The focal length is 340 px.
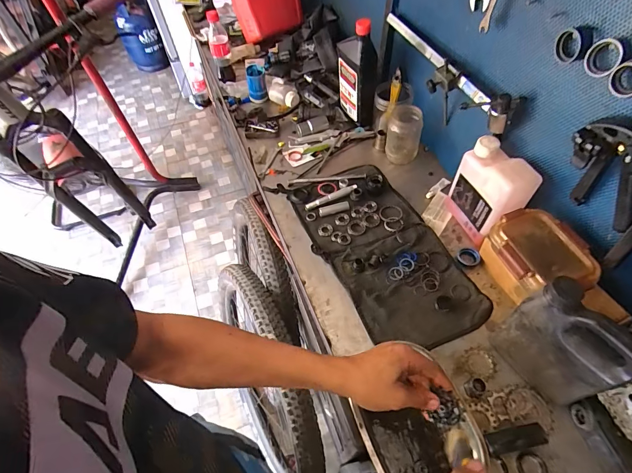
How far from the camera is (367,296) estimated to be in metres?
0.615

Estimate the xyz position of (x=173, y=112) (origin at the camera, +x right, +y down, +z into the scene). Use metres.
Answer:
(-0.950, -0.826, 2.266)

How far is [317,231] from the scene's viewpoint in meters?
0.709

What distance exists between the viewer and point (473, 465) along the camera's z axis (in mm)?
347

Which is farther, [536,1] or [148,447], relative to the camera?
[536,1]

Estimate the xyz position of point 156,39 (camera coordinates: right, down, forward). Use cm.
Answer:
(-106.4, -131.1, 226.6)

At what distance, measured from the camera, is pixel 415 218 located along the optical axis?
0.708m

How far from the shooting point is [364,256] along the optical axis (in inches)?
25.99

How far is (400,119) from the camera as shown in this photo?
0.766m

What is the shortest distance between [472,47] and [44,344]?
0.719 m

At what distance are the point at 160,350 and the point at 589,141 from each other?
0.576m

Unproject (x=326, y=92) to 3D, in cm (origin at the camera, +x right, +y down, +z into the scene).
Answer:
(2.7, -38.6, 91.1)

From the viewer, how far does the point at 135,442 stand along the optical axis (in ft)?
0.881

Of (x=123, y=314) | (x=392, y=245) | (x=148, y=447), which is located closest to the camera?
(x=148, y=447)

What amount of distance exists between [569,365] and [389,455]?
0.264 meters

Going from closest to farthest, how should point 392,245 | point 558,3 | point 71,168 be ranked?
point 558,3 → point 392,245 → point 71,168

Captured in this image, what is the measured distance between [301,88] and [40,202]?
149.8 centimetres

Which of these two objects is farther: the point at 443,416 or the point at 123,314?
the point at 443,416

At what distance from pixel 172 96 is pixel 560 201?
2.440 metres

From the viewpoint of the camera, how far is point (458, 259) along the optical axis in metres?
0.655

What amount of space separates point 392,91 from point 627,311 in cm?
61.3

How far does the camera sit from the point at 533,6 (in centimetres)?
47.7

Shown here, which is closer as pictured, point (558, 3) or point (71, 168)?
point (558, 3)
